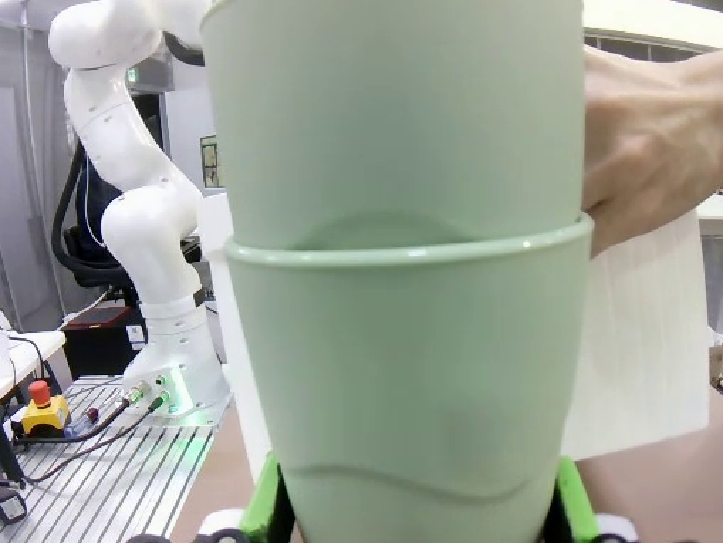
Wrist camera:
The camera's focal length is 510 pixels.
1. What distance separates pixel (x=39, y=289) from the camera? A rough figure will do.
345 centimetres
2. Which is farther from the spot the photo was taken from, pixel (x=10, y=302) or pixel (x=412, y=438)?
pixel (x=10, y=302)
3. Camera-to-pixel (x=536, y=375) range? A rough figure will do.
8 centimetres
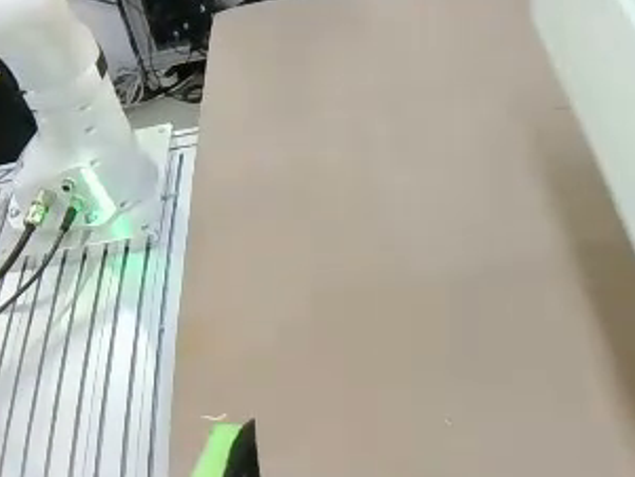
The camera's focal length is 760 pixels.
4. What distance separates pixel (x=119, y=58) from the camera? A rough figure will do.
260 centimetres
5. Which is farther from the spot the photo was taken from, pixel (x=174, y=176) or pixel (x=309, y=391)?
pixel (x=174, y=176)
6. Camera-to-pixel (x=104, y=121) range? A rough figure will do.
94 centimetres
